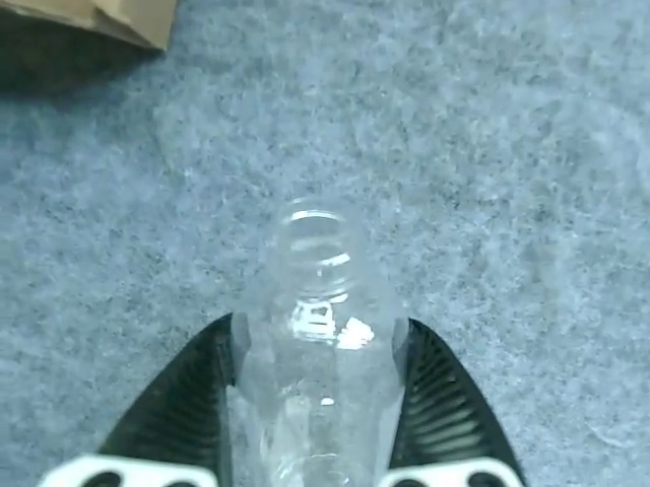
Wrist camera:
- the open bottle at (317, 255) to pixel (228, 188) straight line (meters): 0.034
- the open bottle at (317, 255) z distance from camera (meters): 0.137
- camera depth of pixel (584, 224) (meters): 0.150
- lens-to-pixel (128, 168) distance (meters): 0.138
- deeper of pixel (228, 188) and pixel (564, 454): pixel (564, 454)
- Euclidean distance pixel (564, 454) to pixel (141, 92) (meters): 0.191
